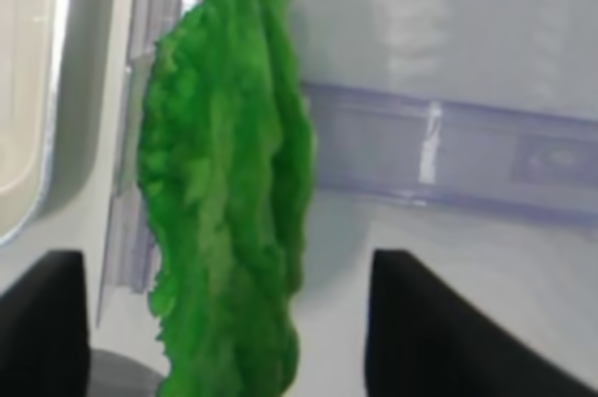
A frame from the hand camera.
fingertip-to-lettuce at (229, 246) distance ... 4.1 cm
